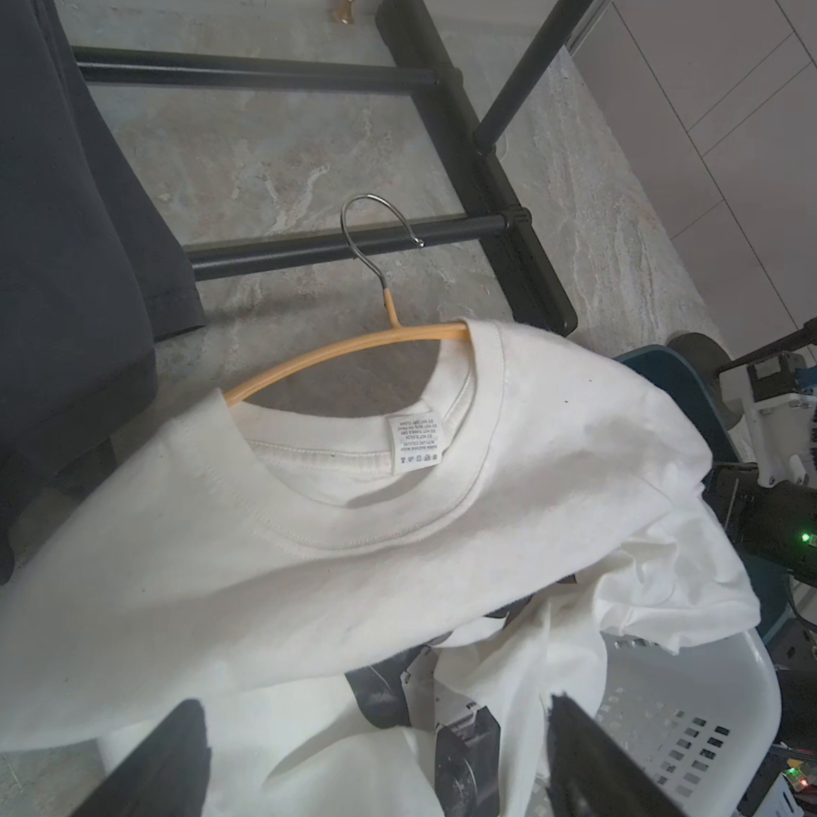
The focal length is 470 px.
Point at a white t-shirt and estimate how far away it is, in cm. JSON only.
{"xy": [256, 562], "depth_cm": 19.2}
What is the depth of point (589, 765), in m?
0.07
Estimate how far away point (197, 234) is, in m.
0.35
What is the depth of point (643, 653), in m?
0.36
